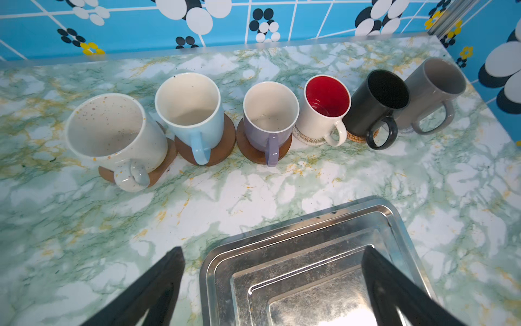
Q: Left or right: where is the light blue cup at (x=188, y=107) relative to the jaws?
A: left
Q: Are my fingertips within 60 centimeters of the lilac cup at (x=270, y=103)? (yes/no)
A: yes
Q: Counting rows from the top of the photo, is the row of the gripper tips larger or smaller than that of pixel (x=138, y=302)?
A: smaller
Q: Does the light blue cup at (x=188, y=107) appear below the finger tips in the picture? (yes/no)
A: no
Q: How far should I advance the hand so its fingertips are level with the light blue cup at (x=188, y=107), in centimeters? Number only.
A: 23.6
